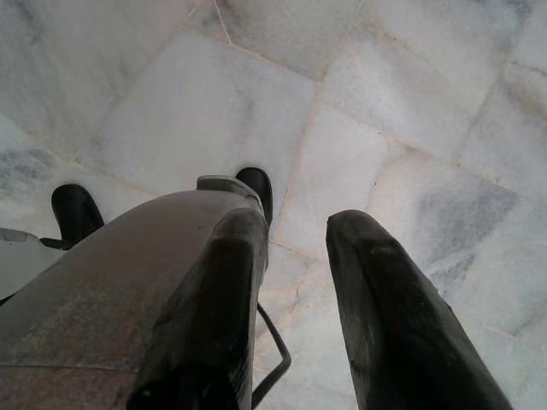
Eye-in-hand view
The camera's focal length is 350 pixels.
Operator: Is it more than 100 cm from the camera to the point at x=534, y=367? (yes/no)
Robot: No
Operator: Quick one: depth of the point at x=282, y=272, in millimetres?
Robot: 643 mm
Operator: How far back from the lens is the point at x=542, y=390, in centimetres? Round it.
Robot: 70 cm
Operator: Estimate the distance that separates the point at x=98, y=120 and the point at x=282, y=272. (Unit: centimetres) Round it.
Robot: 43 cm
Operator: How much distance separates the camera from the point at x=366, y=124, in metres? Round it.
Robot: 0.61 m
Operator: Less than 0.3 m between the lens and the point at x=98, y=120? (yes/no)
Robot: No
